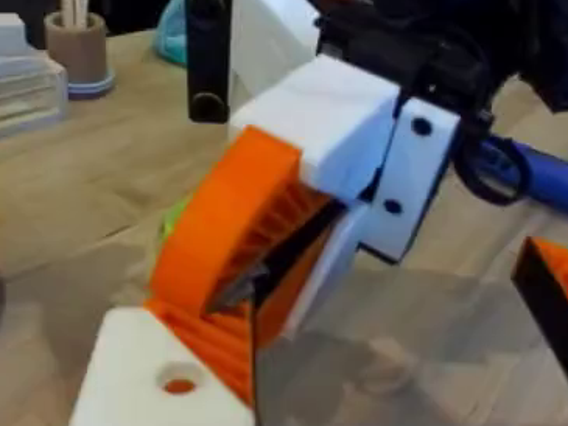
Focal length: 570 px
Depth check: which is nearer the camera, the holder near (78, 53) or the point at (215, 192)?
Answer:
the point at (215, 192)
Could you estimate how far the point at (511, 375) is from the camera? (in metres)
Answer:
roughly 0.394 metres
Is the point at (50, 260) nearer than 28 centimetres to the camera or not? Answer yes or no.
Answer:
no
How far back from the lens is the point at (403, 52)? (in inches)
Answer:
roughly 7.8 inches
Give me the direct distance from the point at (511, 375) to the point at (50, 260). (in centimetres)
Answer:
roughly 32.9 centimetres
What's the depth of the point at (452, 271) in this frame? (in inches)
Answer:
roughly 18.8 inches
